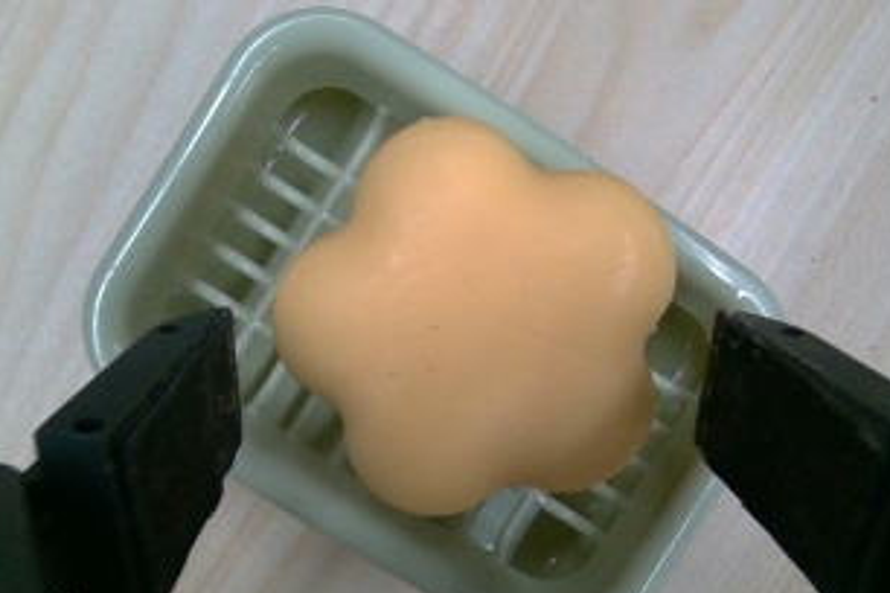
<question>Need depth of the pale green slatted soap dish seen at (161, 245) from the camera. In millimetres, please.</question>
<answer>Roughly 114mm.</answer>
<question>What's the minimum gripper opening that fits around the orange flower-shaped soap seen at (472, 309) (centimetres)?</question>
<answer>My estimate is 5.3cm.</answer>
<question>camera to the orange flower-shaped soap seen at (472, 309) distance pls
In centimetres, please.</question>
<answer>Looks like 8.0cm.</answer>
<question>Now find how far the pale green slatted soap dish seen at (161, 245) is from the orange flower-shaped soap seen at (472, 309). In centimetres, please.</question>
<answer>6.5cm</answer>
